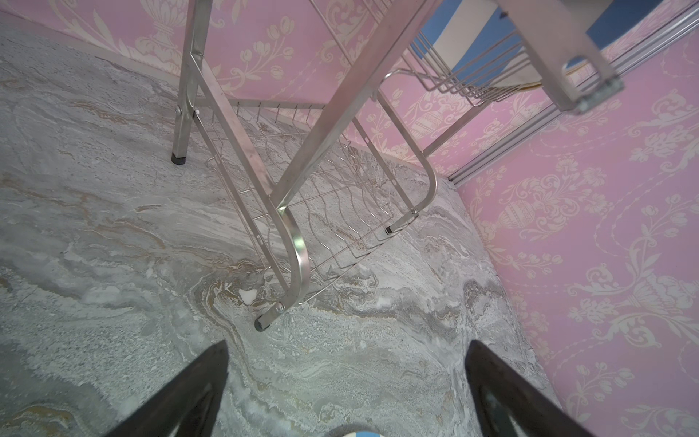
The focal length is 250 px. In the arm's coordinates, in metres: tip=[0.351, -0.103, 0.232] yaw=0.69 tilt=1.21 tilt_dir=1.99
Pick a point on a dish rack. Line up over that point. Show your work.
Dish rack: at (321, 199)
Where the gripper would land: (212, 393)
Error right in the image: about 0.103 m
Error up in the image: about 0.278 m
Image right, in the arm's axes = (cos(yaw), sin(yaw)) = (cos(0.69), sin(0.69)) = (0.771, 0.637)
Image up, in the arm's axes = (-sin(yaw), cos(yaw)) = (-0.637, 0.771)
Move = error right * image right + error up * image up = 0.103 * (0.771, 0.637) + 0.278 * (-0.637, 0.771) = (-0.098, 0.280) m
Goal = tip + move = (0.351, -0.103) + (-0.098, 0.280) = (0.253, 0.177) m
Distance to move = sqrt((-0.098)^2 + 0.280^2) = 0.297 m
Already lined up (within 0.02 m)? 0.297 >= 0.02, so no
